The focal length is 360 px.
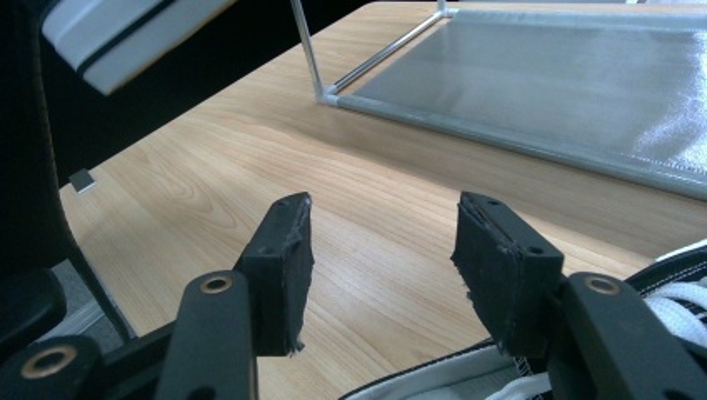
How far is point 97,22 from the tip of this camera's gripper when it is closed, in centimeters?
12.8

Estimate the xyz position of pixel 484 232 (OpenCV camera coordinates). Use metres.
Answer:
(0.031, 0.008, 0.086)

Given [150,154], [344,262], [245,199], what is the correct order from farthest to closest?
[150,154], [245,199], [344,262]

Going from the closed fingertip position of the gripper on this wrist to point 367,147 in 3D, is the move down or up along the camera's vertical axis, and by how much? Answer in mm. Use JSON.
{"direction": "up", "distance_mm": 55}

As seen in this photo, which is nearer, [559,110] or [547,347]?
[547,347]

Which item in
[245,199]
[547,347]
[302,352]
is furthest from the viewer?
[245,199]

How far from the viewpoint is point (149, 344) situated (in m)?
0.064

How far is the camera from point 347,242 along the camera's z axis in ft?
0.863

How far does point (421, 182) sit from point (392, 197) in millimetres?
27

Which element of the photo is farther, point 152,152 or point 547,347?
point 152,152

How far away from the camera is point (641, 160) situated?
0.820ft

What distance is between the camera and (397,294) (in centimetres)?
22.4

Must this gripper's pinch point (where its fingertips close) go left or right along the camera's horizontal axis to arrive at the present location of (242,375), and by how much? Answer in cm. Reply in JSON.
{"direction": "left", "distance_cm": 2.4}

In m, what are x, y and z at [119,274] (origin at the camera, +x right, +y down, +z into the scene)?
(-0.190, 0.061, 0.293)

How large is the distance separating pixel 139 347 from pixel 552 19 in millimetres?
521

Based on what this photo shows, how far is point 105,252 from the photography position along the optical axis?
1.038 ft

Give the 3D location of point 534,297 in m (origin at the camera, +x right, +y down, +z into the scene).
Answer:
(0.037, 0.020, 0.073)

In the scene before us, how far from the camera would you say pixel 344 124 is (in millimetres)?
378

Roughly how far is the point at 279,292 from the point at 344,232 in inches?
7.80

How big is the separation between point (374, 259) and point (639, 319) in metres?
0.193

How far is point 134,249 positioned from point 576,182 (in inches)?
13.98

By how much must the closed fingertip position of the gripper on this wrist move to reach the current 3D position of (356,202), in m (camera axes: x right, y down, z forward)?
(-0.006, -0.004, 0.178)

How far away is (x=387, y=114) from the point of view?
14.36 inches

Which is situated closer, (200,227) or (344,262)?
(344,262)

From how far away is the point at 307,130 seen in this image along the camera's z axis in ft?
1.266

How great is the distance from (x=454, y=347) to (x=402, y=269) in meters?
0.059

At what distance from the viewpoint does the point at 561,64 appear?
1.186 feet
